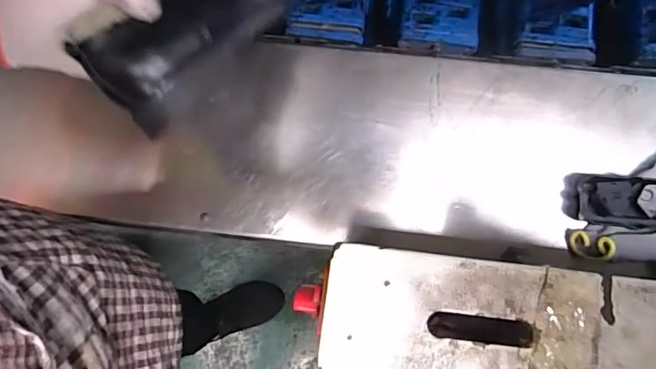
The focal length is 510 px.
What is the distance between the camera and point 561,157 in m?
0.547

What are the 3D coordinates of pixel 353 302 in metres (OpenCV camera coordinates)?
(0.019, 0.090, 0.389)

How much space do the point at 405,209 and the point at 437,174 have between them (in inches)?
2.11

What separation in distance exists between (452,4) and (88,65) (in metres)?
0.419

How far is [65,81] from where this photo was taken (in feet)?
2.041

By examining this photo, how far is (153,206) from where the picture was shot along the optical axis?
572 mm

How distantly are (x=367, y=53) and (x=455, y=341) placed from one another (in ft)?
1.104

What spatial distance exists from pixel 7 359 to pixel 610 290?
40.5cm

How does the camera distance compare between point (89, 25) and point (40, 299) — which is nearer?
point (40, 299)

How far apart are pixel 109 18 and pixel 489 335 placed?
38.3cm

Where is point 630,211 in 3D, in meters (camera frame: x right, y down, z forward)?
(0.315, 0.028, 0.519)

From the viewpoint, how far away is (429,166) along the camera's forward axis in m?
0.560

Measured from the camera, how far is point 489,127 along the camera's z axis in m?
0.557

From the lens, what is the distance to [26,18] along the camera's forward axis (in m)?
0.405

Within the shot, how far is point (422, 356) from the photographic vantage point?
0.377 meters

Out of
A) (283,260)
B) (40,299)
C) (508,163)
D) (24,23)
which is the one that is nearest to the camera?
(40,299)

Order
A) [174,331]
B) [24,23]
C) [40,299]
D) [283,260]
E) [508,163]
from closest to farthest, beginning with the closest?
1. [40,299]
2. [24,23]
3. [508,163]
4. [174,331]
5. [283,260]

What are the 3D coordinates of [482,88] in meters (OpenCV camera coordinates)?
(0.173, -0.107, 0.563)

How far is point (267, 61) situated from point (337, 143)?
12.6cm

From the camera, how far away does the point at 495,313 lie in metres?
0.381

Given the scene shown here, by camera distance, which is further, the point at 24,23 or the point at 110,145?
the point at 110,145

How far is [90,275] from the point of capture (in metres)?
0.442

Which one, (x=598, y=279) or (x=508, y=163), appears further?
(x=508, y=163)
